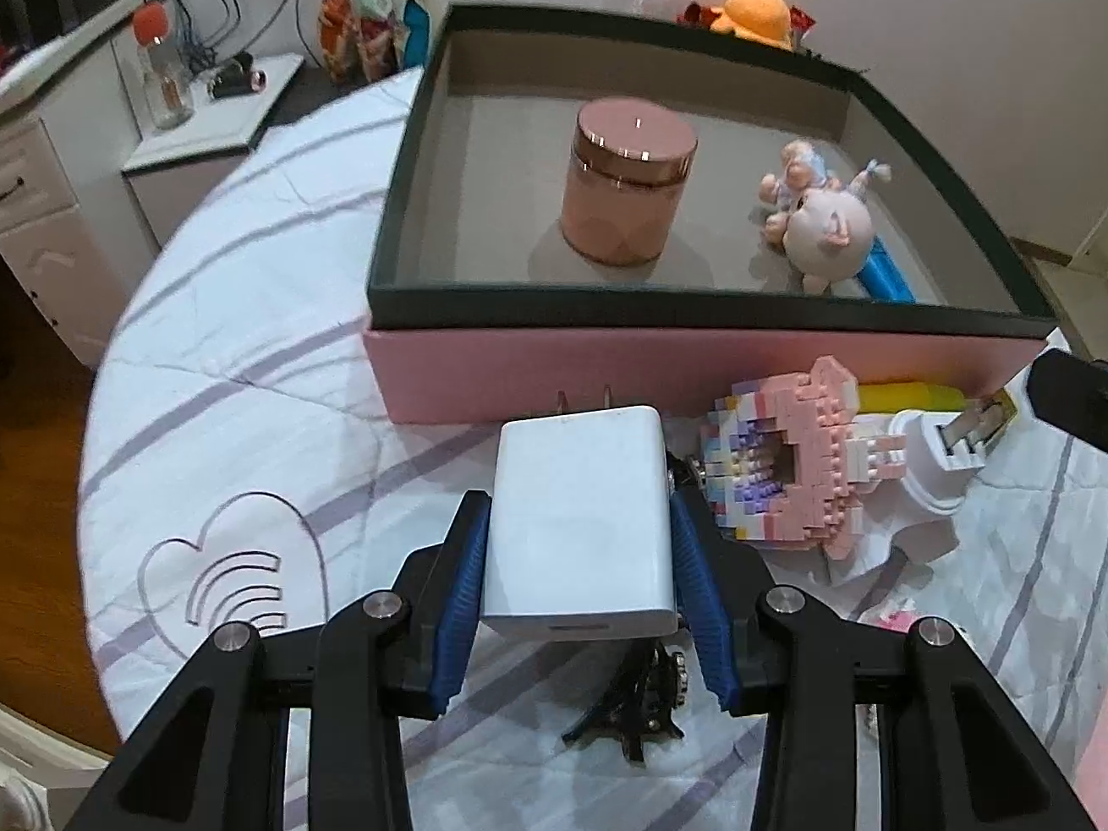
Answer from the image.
Depth reading at the rose-gold jar at (x=633, y=150)?

Roughly 16.7 centimeters.

Depth reading at the box at (x=488, y=319)?

Roughly 12.7 centimeters.

Can I get the width of the rose-gold jar at (x=633, y=150)?

About 4.3 centimeters.

